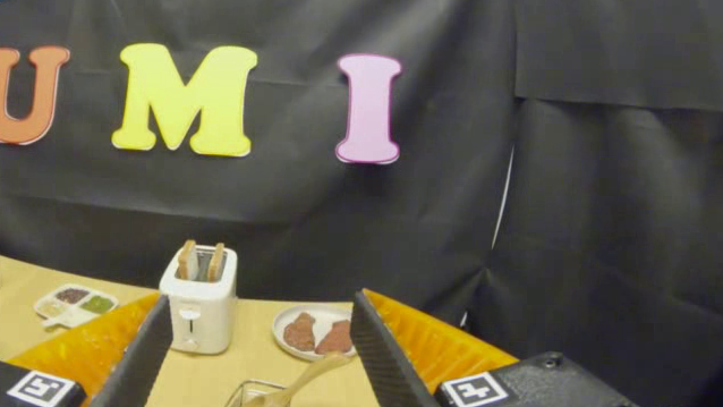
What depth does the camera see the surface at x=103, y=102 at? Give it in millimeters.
Somewhere near 708 millimeters.
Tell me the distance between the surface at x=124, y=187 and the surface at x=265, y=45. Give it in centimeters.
I'd say 55.8 centimeters.
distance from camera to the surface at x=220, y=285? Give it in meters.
It's roughly 0.582 meters from the lens.
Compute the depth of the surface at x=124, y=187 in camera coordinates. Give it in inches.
I'd say 30.6 inches.
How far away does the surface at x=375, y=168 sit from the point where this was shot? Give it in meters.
0.954 meters or so.
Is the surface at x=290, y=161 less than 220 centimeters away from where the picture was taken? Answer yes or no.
yes
